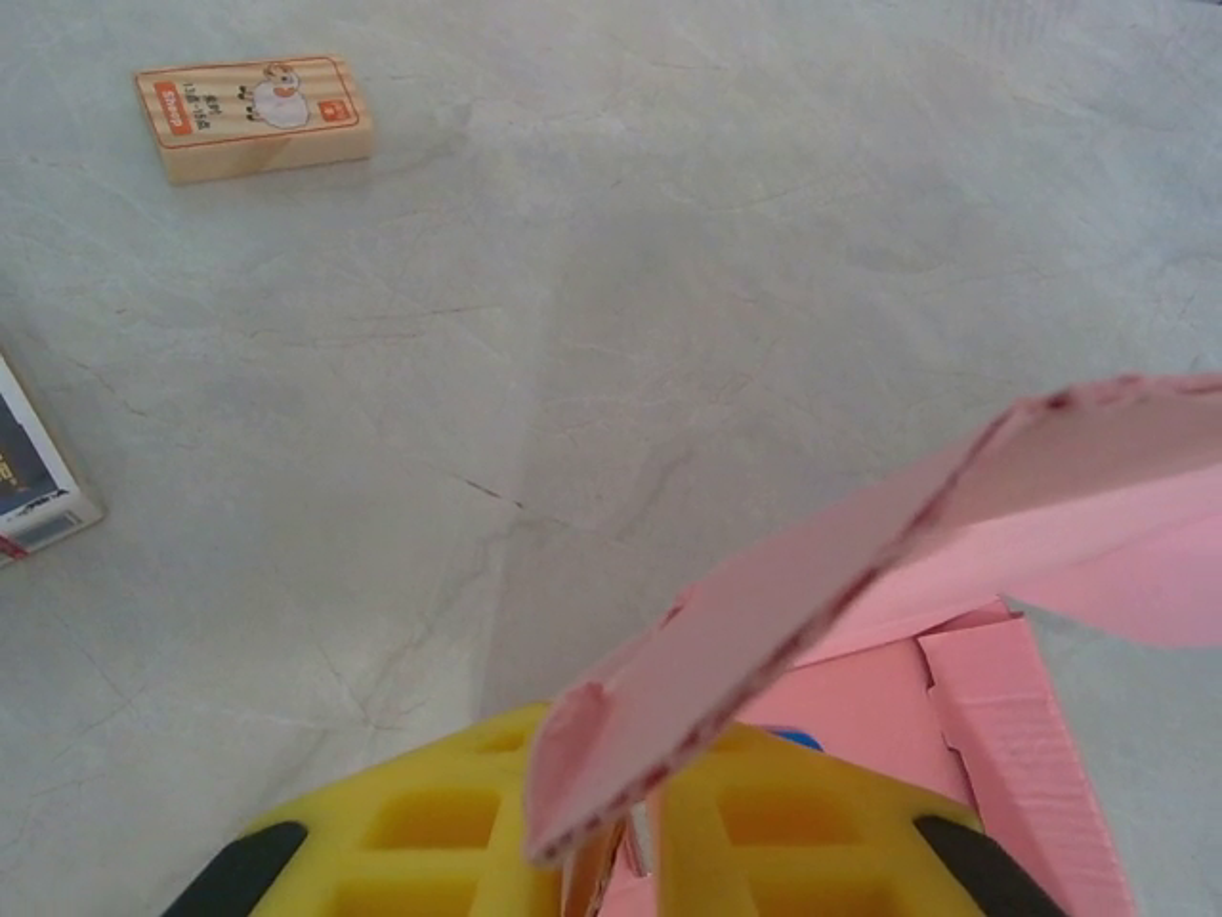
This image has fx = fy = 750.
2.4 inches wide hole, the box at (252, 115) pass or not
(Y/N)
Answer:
Y
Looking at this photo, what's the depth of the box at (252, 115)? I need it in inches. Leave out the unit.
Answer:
8.5
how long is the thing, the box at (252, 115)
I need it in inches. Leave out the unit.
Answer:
2.4
